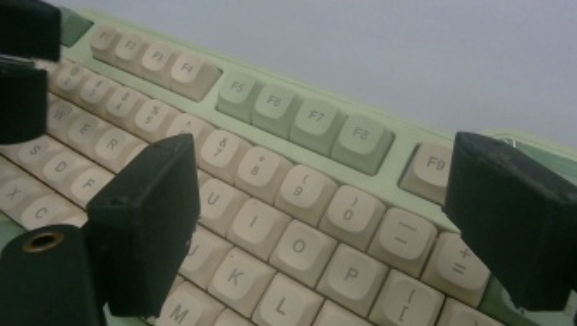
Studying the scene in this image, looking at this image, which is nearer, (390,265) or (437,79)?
(390,265)

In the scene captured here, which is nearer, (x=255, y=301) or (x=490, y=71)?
(x=255, y=301)

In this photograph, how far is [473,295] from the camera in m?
0.110

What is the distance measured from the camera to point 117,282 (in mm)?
68

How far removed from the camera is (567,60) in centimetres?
18.5

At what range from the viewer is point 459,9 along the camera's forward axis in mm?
215

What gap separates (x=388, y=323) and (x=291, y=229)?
1.67 inches

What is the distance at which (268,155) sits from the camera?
0.461 feet

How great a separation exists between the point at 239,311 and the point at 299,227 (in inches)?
1.31

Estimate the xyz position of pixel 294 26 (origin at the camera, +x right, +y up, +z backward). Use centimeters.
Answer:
(0.4, 8.4, -23.0)

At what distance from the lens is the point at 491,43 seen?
0.198 m

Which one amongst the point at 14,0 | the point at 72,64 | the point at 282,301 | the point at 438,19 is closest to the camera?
the point at 282,301

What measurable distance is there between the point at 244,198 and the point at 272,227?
0.056 feet

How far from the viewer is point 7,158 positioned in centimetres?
17.4

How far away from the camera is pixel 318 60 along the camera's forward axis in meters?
0.212

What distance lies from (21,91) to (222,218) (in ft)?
0.235

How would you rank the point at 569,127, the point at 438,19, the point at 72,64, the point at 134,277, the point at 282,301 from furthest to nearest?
1. the point at 438,19
2. the point at 72,64
3. the point at 569,127
4. the point at 282,301
5. the point at 134,277

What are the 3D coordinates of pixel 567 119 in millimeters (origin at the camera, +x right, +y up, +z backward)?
(129, 20, -169)

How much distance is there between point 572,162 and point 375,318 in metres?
0.086

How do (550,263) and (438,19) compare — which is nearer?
(550,263)

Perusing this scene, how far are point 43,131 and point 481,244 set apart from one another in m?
0.127

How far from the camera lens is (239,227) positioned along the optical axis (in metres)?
0.133

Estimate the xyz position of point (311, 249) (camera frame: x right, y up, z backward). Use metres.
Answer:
(0.008, -0.029, -0.124)
